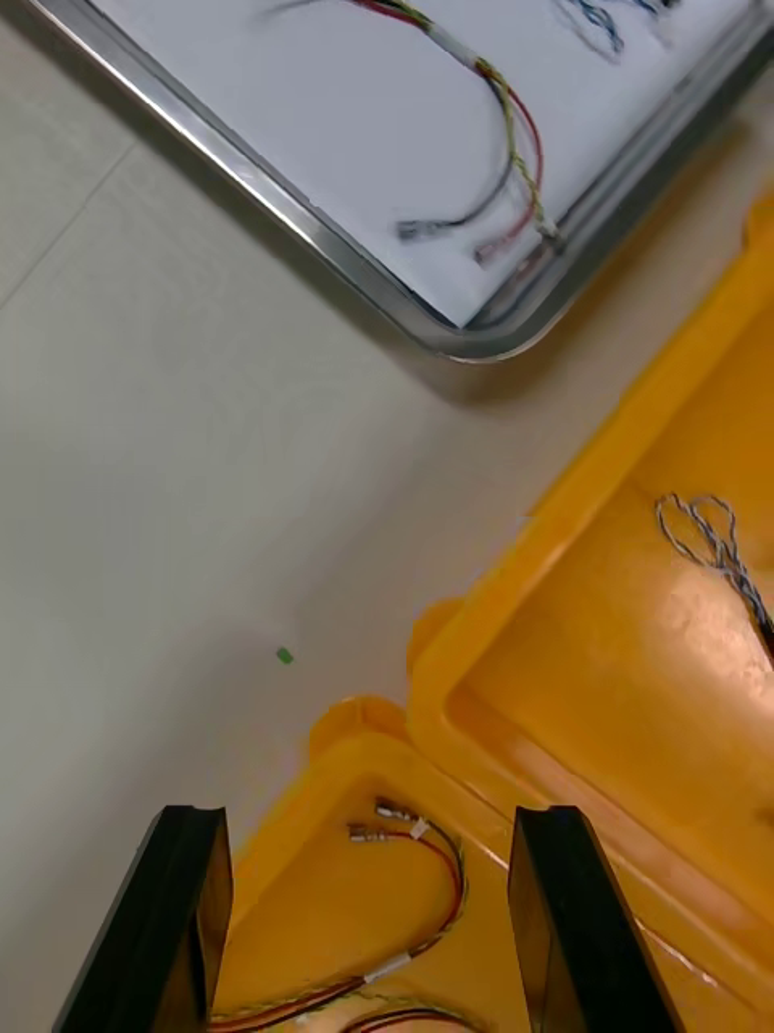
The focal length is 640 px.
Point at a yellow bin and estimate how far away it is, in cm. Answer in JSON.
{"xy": [592, 657], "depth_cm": 29.2}
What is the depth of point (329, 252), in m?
0.268
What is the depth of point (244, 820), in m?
0.292
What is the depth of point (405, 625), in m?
0.291
